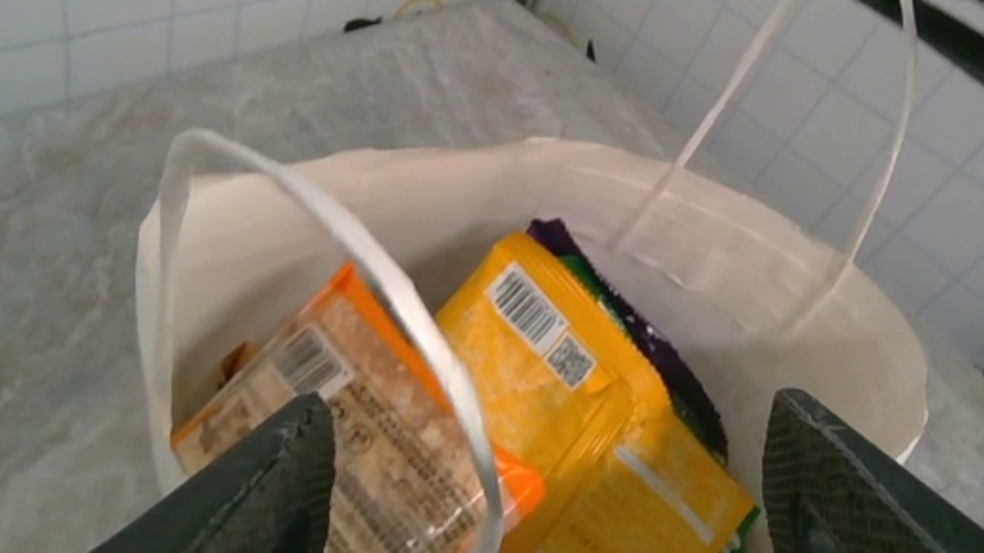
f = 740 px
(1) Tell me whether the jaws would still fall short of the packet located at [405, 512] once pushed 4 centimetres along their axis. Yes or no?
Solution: yes
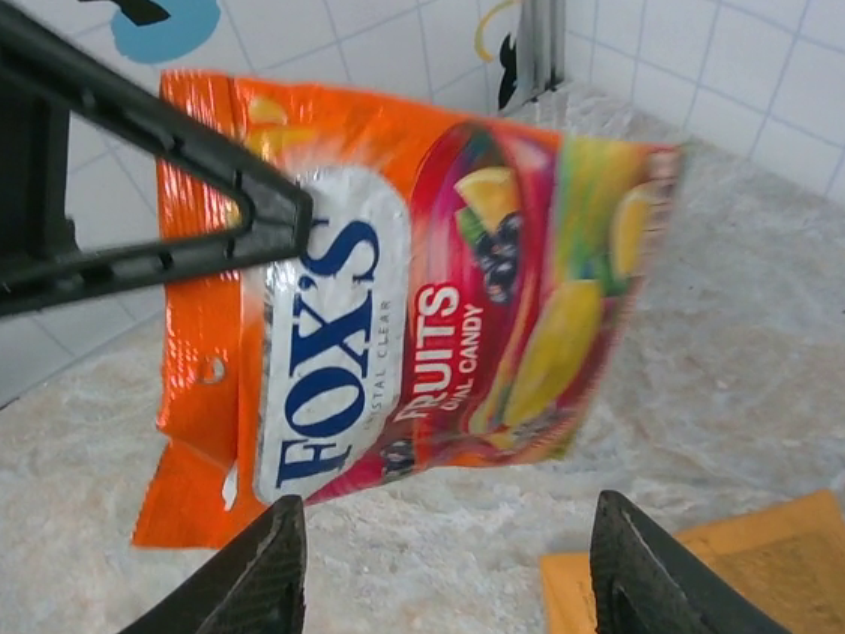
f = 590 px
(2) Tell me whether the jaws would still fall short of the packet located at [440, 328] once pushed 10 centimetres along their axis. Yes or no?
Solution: no
